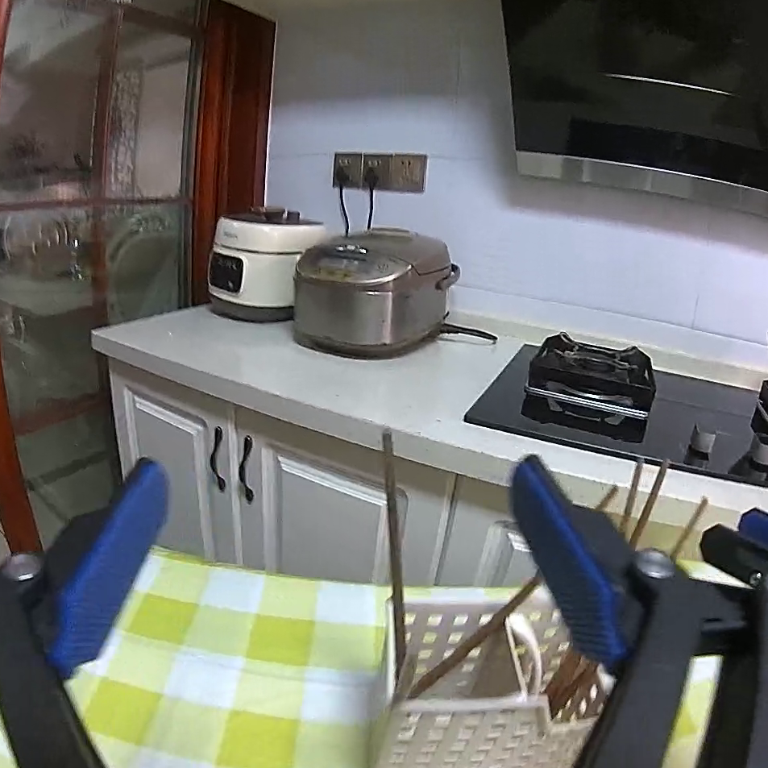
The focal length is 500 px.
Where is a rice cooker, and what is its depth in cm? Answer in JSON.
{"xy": [258, 245], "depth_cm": 105.3}
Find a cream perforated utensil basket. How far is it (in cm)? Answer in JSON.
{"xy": [482, 728], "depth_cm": 19.9}
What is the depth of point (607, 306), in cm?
99.2
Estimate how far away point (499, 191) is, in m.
1.070
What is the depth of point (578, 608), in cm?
7.5
